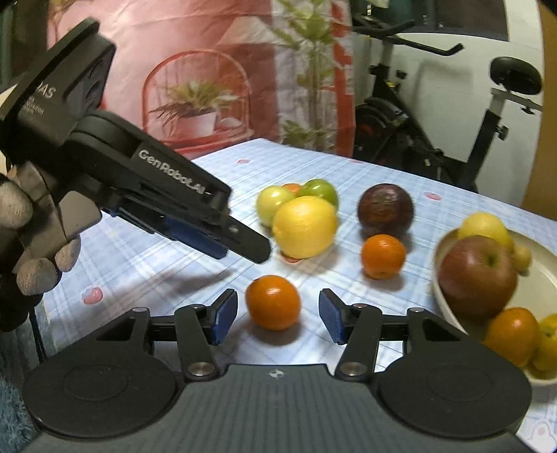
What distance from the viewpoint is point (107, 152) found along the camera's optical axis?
84mm

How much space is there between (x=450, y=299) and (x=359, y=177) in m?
0.29

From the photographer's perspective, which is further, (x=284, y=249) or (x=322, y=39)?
(x=322, y=39)

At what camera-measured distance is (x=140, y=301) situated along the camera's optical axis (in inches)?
7.93

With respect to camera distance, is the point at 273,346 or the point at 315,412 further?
the point at 273,346

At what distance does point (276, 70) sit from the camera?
88.1 cm

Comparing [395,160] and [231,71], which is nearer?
[231,71]

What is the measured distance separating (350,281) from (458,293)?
0.09m

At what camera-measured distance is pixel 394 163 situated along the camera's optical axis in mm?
1086

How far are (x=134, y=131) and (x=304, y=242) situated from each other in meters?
0.16

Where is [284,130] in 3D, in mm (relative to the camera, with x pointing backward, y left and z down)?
(-1019, -37, -399)

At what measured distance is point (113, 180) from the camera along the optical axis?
4.10 inches

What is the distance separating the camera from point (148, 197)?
114 mm

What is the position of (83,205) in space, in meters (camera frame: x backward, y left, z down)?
(-0.111, 0.102, -0.012)

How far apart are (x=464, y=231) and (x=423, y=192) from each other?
193mm

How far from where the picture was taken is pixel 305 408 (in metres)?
0.04

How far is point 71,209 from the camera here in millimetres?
105

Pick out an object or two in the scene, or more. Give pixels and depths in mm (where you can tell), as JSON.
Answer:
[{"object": "exercise bike", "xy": [413, 123], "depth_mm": 936}, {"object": "red apple", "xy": [477, 275], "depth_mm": 128}, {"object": "cream plate", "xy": [547, 275]}]
